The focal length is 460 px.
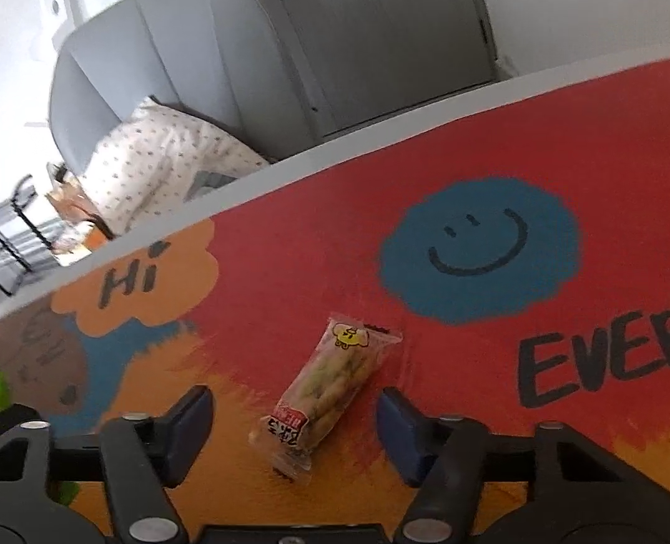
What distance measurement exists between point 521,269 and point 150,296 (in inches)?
8.27

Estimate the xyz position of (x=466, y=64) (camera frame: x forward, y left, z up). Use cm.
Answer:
(166.2, -53.1, 81.5)

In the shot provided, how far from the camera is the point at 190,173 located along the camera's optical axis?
2.515ft

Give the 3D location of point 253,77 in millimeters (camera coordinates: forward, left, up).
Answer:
(722, 130, 326)

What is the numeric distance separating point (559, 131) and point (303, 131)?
0.549m

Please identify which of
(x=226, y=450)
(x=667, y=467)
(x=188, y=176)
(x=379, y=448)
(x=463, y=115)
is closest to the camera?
(x=667, y=467)

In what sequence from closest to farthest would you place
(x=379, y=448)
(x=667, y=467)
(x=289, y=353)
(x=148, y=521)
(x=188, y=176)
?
(x=148, y=521)
(x=667, y=467)
(x=379, y=448)
(x=289, y=353)
(x=188, y=176)

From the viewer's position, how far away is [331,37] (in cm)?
155.5

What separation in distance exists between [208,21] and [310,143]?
284 mm

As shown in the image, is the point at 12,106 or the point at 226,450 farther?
the point at 12,106

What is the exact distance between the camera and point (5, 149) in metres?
1.616

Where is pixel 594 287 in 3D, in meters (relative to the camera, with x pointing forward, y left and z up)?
(0.168, -0.106, -0.006)

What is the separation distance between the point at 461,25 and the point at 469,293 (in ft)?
5.602

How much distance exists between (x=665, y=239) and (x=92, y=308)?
1.105 ft

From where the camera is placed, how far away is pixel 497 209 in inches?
8.55

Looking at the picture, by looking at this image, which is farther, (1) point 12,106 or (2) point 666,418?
(1) point 12,106

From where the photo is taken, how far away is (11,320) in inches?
12.86

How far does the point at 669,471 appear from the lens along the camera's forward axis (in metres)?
0.111

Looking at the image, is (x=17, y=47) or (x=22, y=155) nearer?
(x=17, y=47)

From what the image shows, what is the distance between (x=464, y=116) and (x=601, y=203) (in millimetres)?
119

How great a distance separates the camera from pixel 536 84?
0.931ft

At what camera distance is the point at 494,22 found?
1.478m

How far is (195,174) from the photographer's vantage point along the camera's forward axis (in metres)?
0.737
